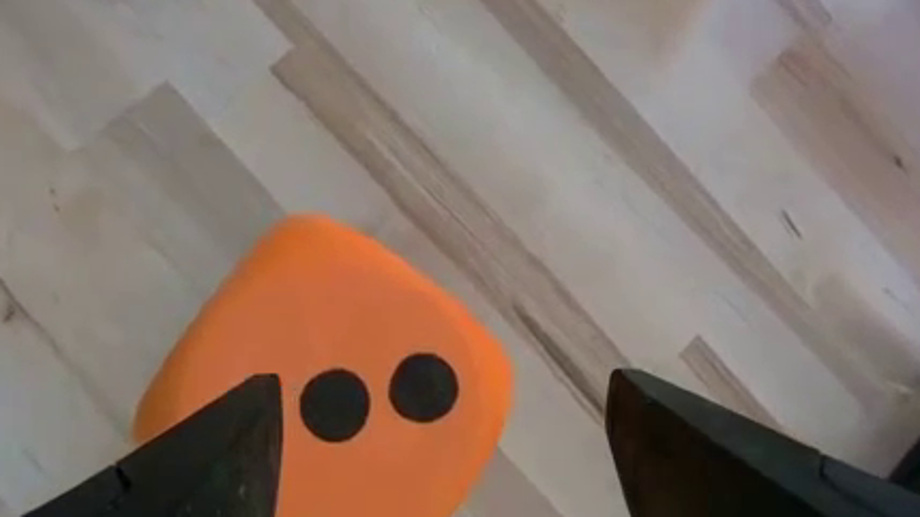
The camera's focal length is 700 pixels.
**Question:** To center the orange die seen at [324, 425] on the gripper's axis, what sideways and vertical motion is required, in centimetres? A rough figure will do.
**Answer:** 3 cm to the left, then 3 cm down

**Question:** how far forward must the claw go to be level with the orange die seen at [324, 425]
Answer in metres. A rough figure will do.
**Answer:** 0.05 m

